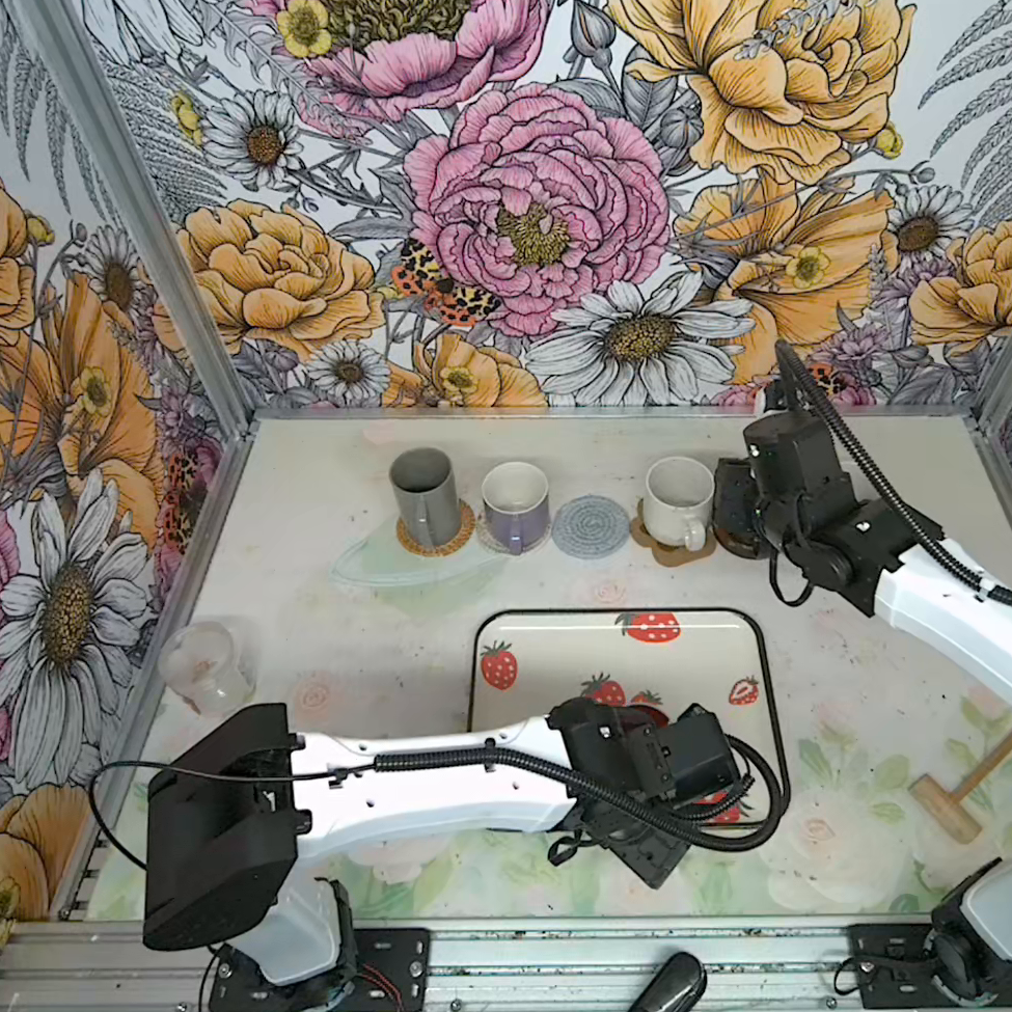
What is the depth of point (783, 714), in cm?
91.6
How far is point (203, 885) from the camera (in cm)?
41.5
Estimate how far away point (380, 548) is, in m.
1.085
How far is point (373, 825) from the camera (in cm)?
45.7
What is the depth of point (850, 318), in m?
1.161
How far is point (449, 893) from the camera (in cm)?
80.2
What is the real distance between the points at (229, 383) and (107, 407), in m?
0.272
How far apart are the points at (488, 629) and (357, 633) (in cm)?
17.0
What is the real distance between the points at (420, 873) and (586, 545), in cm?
44.7
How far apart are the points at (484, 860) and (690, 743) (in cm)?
35.1
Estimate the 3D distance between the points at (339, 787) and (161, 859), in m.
0.114
